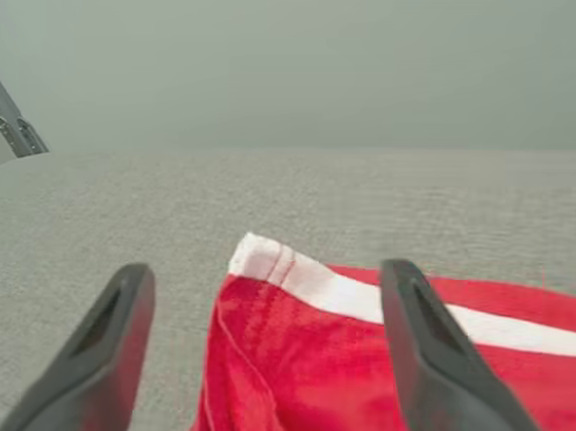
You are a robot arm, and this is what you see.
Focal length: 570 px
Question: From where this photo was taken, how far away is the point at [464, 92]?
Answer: 60.1 centimetres

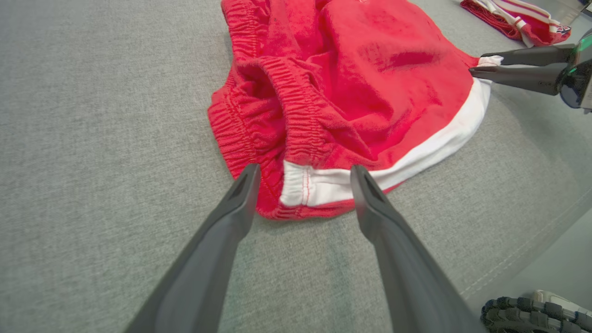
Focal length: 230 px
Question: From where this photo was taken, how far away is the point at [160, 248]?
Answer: 10.9 centimetres

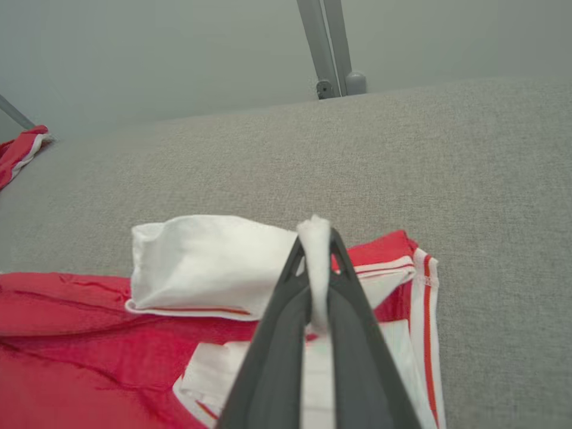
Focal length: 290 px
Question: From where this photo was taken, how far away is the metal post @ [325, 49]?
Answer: 56.4 centimetres

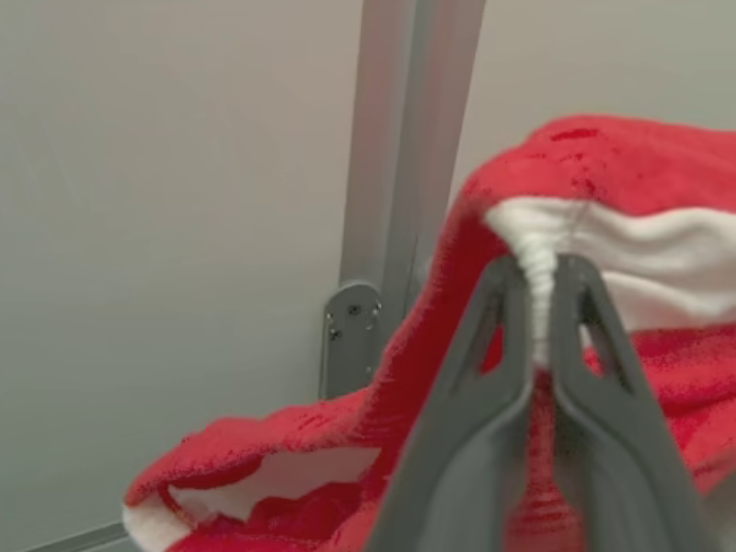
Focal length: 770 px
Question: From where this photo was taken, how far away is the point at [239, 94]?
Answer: 37.3 centimetres

